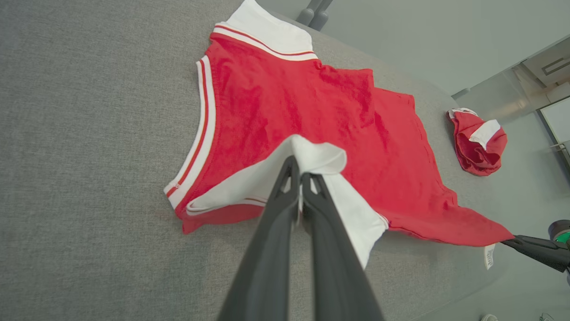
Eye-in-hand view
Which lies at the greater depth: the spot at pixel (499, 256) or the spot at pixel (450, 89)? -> the spot at pixel (450, 89)
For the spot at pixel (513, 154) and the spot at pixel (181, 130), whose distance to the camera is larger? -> the spot at pixel (513, 154)
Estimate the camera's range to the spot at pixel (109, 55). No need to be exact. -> around 21 cm
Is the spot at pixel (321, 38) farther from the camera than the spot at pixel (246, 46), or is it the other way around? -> the spot at pixel (321, 38)
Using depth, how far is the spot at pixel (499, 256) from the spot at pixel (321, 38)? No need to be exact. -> around 57 cm
